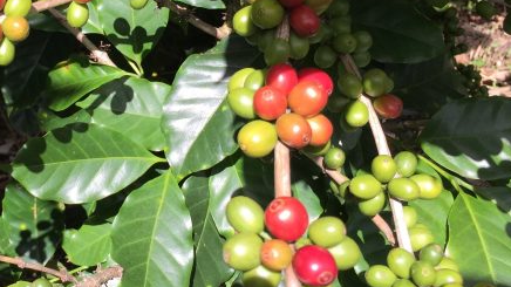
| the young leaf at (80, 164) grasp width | 1.6 inches |
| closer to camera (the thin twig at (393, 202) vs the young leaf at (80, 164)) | the thin twig |
